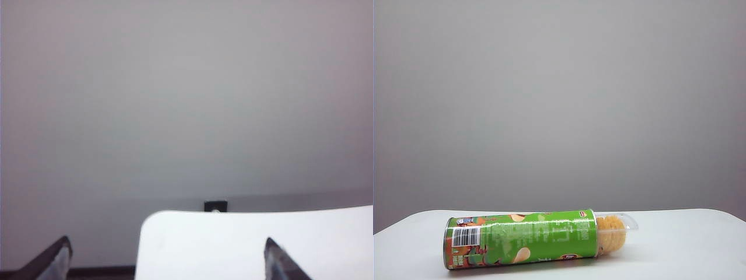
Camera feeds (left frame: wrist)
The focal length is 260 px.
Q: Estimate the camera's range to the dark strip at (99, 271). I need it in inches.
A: 43.5 in
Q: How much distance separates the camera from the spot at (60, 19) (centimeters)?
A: 61.8 cm
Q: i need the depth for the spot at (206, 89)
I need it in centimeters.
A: 73.0 cm
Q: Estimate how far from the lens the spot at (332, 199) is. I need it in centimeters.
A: 99.4 cm
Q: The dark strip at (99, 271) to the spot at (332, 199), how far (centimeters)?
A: 97.3 cm
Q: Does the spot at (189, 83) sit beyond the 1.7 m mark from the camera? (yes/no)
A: No
